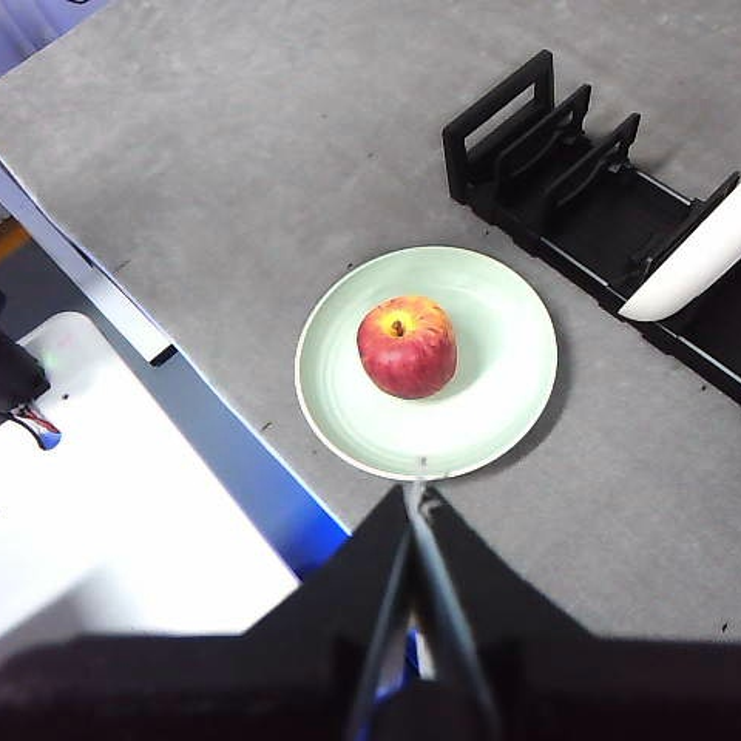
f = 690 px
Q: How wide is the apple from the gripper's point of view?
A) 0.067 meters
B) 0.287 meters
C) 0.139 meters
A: A
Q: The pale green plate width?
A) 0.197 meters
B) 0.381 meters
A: A
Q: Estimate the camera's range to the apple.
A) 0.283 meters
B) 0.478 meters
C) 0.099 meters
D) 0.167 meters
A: B
